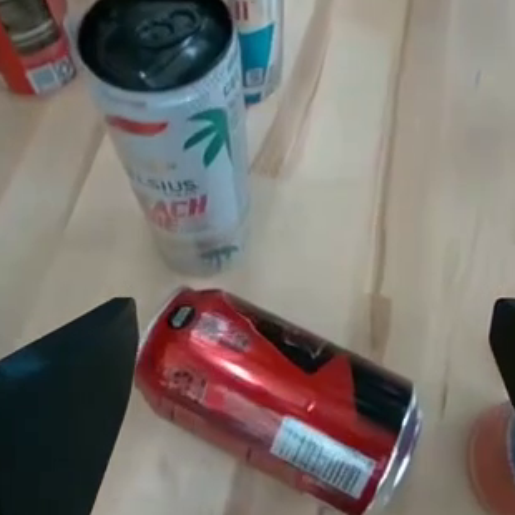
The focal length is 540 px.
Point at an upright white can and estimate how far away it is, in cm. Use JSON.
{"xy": [166, 120], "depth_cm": 18.8}
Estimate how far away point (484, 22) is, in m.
0.411
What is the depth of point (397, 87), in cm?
38.0
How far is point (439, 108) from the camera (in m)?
0.372
